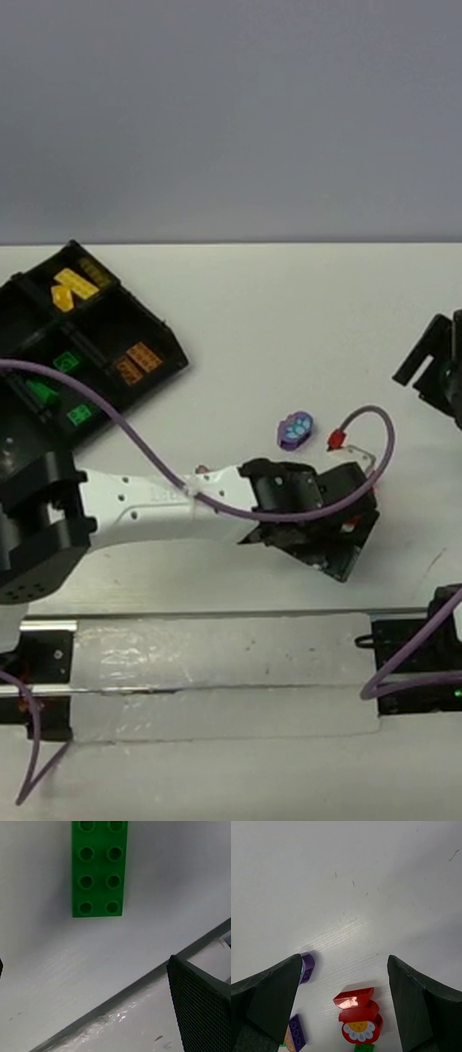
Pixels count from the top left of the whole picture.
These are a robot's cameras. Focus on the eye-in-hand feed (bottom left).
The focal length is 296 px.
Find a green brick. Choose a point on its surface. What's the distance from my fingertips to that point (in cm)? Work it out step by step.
Where the fingertips would meet: at (82, 958), depth ≈ 14.9 cm
Green brick: at (99, 862), depth ≈ 16.8 cm
Forward = object depth − fingertip depth = 16.8 − 14.9 = 1.9 cm
Right of the fingertips ≈ 0.9 cm
Down from the fingertips ≈ -5.2 cm
Total distance = √(forward² + right² + down²) = √(1.9² + 0.9² + (-5.2)²) = 5.6 cm
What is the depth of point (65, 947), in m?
0.199
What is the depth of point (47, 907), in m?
0.186
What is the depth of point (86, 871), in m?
0.169
